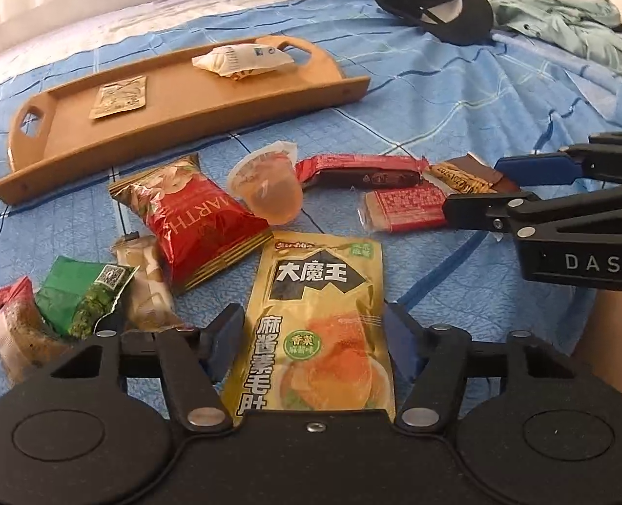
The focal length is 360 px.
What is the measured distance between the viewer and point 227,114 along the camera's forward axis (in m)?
0.296

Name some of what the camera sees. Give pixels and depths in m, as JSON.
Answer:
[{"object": "red bag", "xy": [201, 223], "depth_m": 0.180}, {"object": "red bar", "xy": [361, 170], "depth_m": 0.235}, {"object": "white packet", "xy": [242, 60], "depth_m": 0.372}, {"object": "black cap", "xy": [439, 9], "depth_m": 0.676}, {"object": "brown snack pack", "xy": [468, 174], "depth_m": 0.183}, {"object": "jelly cup", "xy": [269, 189], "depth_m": 0.208}]

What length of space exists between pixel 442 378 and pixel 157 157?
0.277 meters

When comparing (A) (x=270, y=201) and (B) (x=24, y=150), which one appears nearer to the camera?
(A) (x=270, y=201)

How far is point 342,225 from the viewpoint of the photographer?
0.709ft

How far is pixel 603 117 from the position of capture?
0.347 metres

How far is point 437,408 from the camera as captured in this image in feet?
0.209

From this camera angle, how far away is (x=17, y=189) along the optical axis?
0.226 meters

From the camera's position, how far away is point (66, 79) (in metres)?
0.456

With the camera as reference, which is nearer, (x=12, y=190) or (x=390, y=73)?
(x=12, y=190)

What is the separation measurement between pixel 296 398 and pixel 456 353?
67 mm

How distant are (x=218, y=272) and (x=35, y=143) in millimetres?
268

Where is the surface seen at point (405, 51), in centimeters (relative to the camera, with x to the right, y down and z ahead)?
(14.3, -30.1, 47.7)

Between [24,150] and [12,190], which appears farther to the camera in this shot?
[24,150]

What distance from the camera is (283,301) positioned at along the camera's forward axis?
0.162 m

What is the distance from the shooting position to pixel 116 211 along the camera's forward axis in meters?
0.226

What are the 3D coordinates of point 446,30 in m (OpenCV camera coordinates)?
(0.266, -0.428, 0.580)

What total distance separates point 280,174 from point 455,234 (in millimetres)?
111
